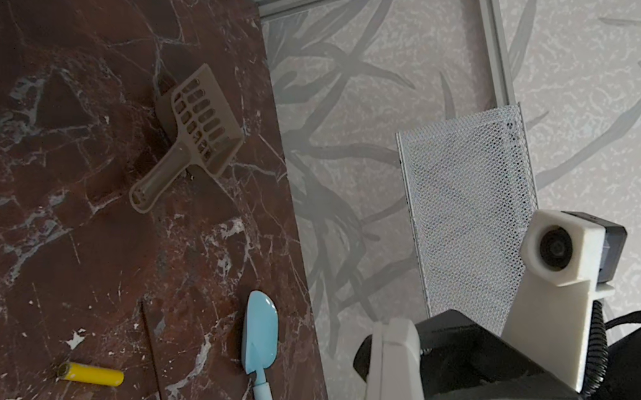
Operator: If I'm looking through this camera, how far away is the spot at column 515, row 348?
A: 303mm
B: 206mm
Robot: B
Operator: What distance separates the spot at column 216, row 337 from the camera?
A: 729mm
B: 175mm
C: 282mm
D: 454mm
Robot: D
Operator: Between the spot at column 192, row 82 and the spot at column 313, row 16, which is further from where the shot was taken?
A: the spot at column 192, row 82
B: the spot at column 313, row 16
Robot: B
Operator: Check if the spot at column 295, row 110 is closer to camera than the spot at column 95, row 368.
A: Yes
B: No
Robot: B
